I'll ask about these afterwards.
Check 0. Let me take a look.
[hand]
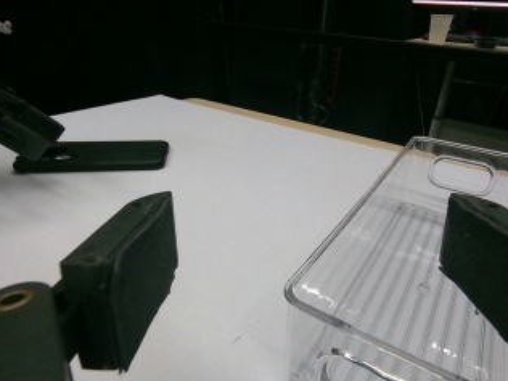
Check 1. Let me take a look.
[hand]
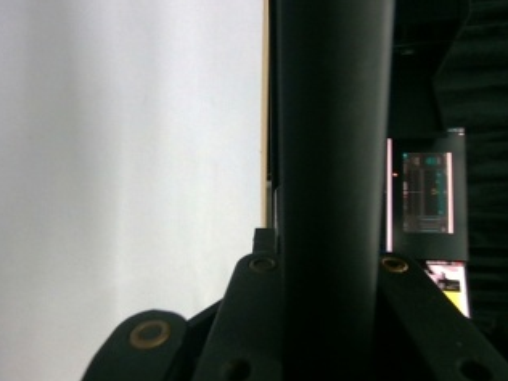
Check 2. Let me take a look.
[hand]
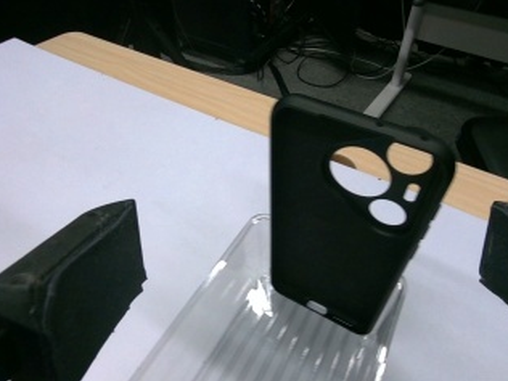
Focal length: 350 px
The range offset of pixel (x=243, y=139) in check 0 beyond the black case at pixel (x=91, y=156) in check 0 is 9.4 cm.
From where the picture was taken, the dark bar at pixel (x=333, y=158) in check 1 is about 4.5 cm away.
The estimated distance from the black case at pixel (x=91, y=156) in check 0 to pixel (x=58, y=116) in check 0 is 22.4 cm.
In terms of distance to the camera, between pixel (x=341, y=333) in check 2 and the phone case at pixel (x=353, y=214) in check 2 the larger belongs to pixel (x=341, y=333) in check 2.
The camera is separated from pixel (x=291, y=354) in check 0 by 15.6 cm.
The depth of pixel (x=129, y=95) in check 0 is 139.3 cm.
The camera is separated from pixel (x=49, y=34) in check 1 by 15.1 cm.
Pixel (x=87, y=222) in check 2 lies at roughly 7.4 cm from the camera.
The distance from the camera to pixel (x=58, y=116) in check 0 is 59.5 cm.
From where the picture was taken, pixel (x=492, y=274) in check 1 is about 199.7 cm away.
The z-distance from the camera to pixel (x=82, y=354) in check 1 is 17.0 cm.
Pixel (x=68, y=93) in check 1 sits 16.1 cm from the camera.
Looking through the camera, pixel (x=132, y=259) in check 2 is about 8.1 cm away.
